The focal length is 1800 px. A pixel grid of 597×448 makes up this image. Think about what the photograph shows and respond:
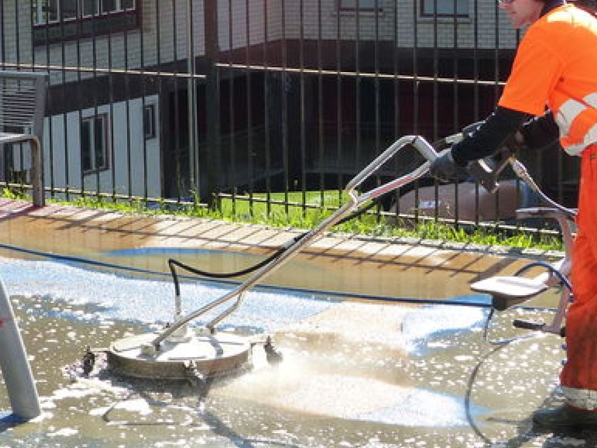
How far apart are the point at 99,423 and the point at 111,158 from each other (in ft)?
25.9

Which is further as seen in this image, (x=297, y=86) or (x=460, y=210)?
(x=297, y=86)

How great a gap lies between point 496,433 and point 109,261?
12.5ft

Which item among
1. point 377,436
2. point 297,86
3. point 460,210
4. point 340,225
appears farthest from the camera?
point 297,86

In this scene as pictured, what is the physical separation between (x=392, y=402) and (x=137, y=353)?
1161mm

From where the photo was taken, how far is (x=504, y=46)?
29.8m

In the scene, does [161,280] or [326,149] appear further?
[326,149]

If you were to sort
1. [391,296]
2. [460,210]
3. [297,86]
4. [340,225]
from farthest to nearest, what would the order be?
[297,86] → [460,210] → [340,225] → [391,296]

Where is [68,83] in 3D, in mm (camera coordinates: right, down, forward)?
(-3509, -2141, 27419)

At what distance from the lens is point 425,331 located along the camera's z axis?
8568 mm

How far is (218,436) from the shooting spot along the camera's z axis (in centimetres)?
701

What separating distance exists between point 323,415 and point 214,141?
4811 millimetres

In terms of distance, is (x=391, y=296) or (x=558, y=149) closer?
(x=391, y=296)

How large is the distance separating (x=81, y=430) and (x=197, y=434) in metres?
0.47

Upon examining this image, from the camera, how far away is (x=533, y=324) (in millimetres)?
7437

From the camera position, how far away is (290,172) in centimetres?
2821

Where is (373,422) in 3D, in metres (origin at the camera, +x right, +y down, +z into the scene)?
(0.30, 0.79, 7.18)

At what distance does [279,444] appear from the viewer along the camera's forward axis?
6.91m

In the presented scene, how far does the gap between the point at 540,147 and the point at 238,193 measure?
18.2 ft

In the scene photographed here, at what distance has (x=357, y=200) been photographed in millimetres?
7351

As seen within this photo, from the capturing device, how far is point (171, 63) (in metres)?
28.9

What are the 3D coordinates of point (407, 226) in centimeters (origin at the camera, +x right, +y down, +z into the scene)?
(67, 2, 1113)

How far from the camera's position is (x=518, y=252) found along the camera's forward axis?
10264 mm
